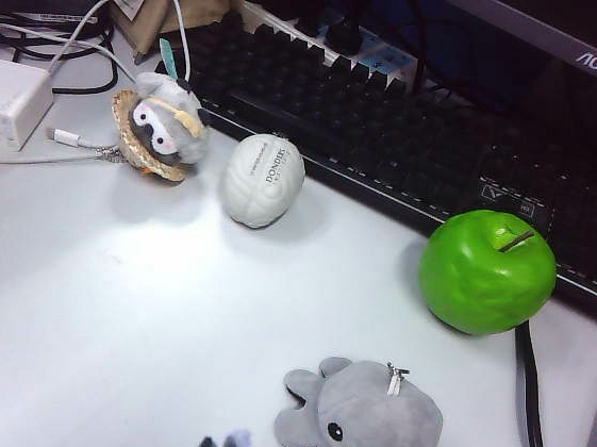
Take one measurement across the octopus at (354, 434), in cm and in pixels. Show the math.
True size ~ 8.5 cm
Edges: (274, 423), (436, 446)
Size in pixels = sqrt((436 - 274)**2 + (446 - 423)**2) = 164 px
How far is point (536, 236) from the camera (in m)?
0.311
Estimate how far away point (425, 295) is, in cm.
33.5
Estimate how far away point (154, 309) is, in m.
0.304
